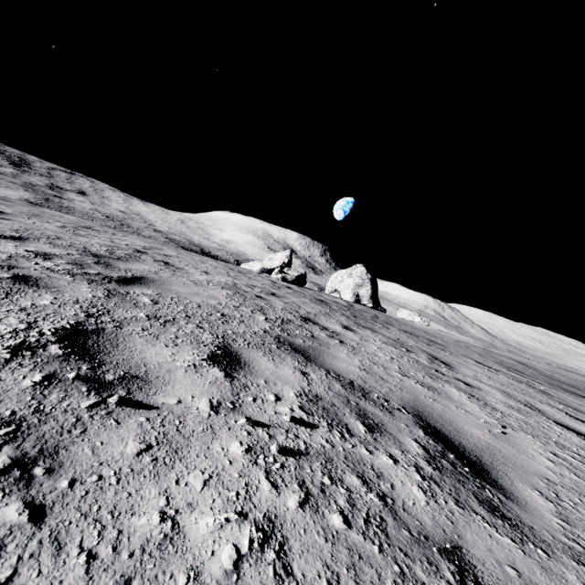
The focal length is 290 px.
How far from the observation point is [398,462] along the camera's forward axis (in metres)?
1.82

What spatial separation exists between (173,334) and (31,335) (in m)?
0.98

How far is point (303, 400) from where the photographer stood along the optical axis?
2.21m

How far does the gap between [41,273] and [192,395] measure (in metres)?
2.47

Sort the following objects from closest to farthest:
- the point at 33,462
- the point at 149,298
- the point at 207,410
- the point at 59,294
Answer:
1. the point at 33,462
2. the point at 207,410
3. the point at 59,294
4. the point at 149,298

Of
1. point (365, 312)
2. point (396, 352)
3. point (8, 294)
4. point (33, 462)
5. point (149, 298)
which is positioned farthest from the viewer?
point (365, 312)

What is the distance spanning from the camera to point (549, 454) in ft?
9.34

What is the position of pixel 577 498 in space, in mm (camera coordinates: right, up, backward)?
(2112, -1529, -2170)

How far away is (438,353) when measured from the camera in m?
7.02

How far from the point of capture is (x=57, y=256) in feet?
13.2

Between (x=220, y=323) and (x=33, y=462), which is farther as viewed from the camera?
(x=220, y=323)

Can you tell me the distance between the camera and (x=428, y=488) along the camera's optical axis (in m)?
1.67

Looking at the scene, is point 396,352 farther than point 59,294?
Yes

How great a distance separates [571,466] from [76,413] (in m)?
4.00

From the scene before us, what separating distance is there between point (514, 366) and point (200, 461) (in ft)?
42.7

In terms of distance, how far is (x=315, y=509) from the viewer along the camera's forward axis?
1245mm

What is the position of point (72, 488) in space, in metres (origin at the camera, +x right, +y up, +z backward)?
(-0.75, -0.67, -1.00)

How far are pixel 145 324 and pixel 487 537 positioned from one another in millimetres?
2723

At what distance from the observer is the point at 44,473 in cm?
102

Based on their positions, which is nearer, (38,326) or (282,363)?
(38,326)

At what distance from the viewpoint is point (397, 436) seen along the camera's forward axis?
217 centimetres

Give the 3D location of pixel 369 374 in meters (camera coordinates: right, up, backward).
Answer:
(0.92, -0.98, -3.50)

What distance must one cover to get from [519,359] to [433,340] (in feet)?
32.5
